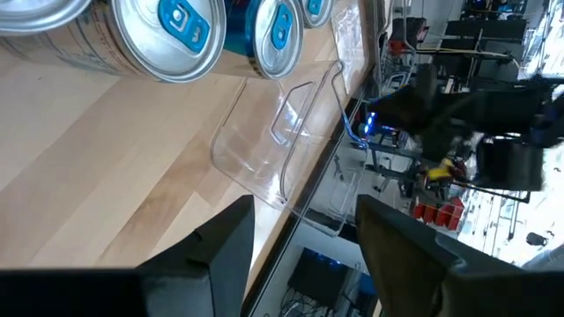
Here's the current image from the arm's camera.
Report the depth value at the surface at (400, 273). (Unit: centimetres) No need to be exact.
About 8 cm from the camera.
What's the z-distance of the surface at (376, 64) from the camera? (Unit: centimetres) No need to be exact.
68 cm or so.
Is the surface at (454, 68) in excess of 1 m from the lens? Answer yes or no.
Yes
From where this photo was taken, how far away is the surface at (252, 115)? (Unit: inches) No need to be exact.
About 15 in.
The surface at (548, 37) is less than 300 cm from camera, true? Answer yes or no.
No
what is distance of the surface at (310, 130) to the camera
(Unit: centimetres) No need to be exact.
About 54 cm.
